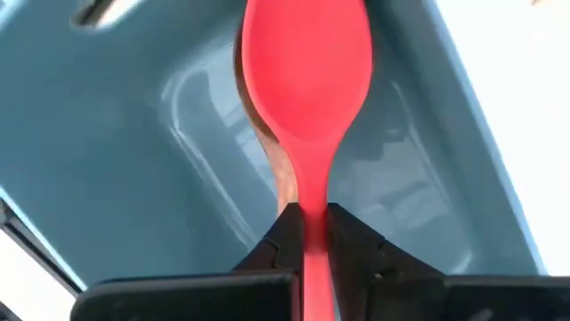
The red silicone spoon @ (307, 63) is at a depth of 90 mm.
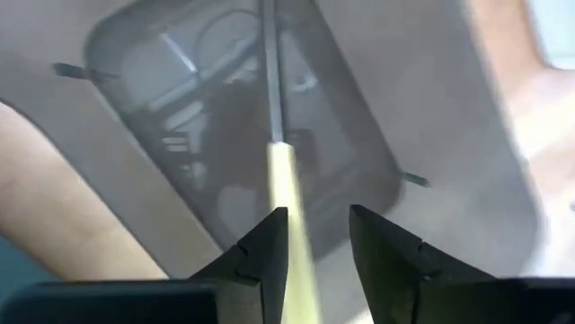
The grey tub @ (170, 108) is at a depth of 151 mm.
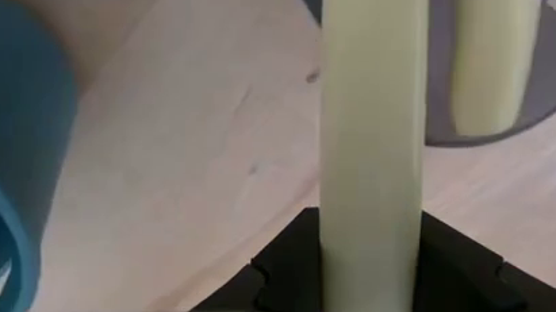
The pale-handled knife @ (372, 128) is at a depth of 77 mm.
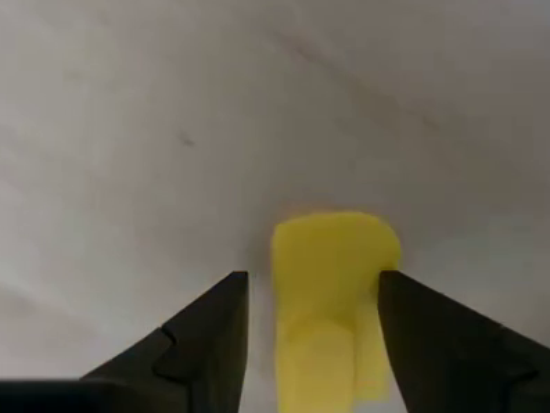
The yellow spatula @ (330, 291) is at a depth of 111 mm.
